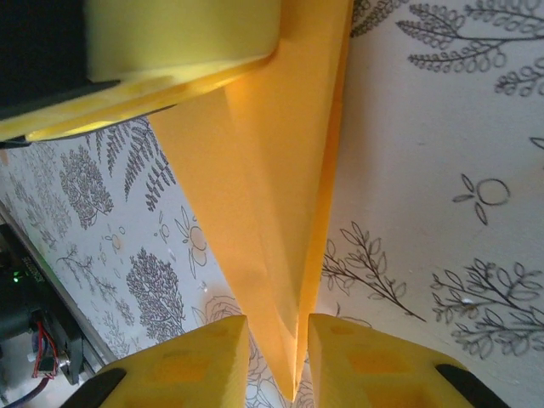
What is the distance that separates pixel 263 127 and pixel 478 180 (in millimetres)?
52

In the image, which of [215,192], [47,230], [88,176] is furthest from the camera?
[47,230]

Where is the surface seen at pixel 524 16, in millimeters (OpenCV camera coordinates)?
(45, -34, 59)

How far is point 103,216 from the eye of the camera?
197 millimetres

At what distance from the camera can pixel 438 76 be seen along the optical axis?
0.070 meters

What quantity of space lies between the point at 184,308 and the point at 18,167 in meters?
0.247

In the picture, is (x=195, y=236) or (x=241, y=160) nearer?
(x=241, y=160)

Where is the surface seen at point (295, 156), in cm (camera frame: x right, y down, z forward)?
(0.5, -1.2, 8.6)

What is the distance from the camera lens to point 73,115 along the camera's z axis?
0.199ft

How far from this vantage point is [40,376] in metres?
0.319

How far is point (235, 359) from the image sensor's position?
0.068m

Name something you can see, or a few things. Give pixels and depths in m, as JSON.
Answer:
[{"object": "paper plane", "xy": [274, 204], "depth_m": 0.094}]

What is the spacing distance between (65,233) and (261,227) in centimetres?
21.6

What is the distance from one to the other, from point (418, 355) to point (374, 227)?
0.032 meters

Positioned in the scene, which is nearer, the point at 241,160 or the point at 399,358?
the point at 399,358

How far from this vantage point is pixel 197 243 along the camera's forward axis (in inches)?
5.52

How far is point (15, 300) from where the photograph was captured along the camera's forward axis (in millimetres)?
306

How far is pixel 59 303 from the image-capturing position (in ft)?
0.983
